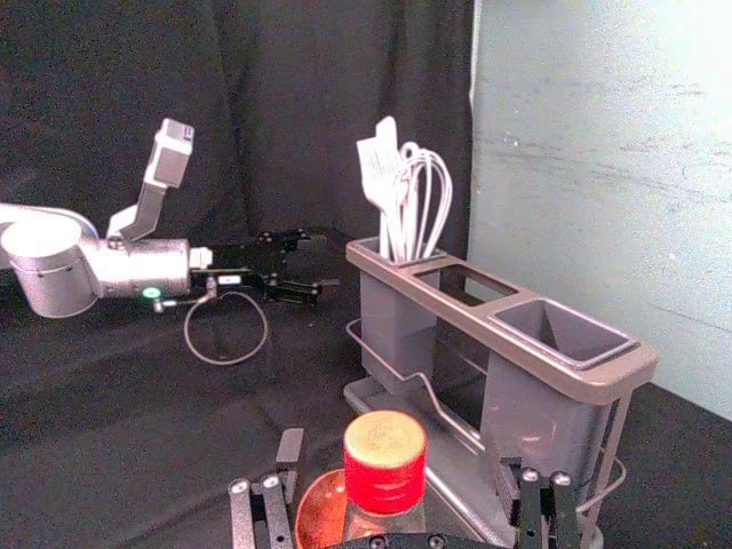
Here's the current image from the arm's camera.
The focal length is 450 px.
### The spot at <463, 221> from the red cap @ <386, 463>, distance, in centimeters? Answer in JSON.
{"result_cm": 90.8}

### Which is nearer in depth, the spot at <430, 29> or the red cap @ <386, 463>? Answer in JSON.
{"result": "red cap @ <386, 463>"}

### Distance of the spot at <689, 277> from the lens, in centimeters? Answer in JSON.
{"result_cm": 68.1}

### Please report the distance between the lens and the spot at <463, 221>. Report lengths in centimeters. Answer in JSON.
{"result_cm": 101.1}

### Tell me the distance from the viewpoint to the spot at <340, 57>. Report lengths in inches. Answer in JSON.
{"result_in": 34.1}

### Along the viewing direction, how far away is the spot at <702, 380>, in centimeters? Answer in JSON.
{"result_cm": 70.0}

